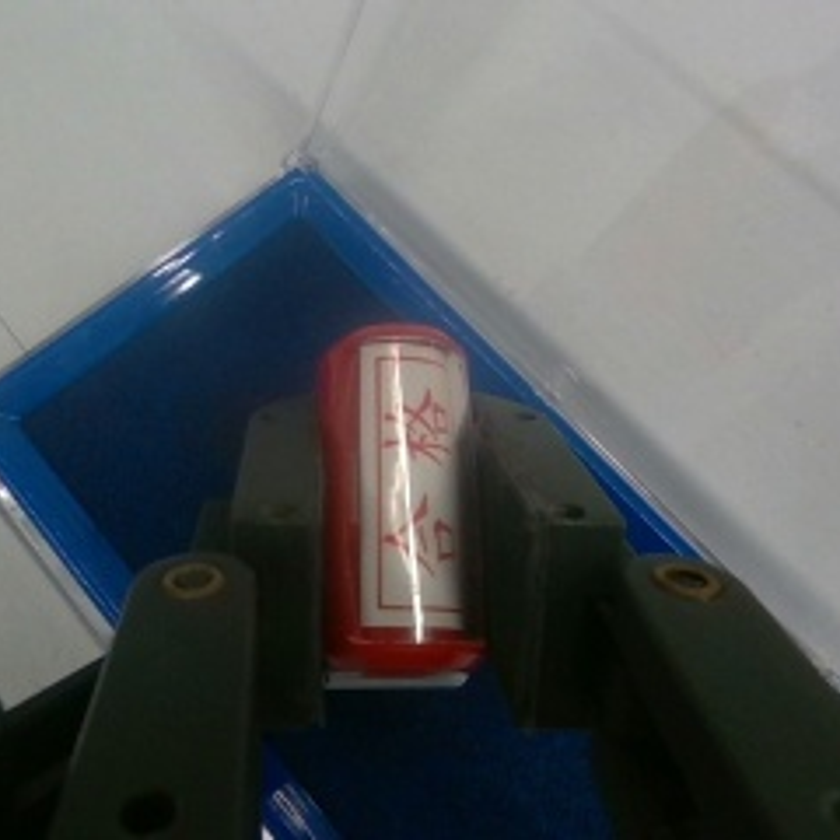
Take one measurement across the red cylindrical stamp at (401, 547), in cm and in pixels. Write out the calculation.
Real size ≈ 4.2 cm
Edge pixels: (394, 326), (405, 672)
Size in pixels = √((405 − 394)² + (672 − 326)²) = 346 px
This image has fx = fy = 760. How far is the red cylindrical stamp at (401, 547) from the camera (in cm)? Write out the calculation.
Depth = focal length × real size ÷ size in pixels = 760 × 4.2 ÷ 346 = 9.2 cm
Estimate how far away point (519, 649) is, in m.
0.077
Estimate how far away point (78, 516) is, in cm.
12.9
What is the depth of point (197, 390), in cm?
13.7
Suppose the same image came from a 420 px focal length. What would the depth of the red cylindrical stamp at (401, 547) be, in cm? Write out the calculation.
Depth = focal length × real size ÷ size in pixels = 420 × 4.2 ÷ 346 = 5.1 cm
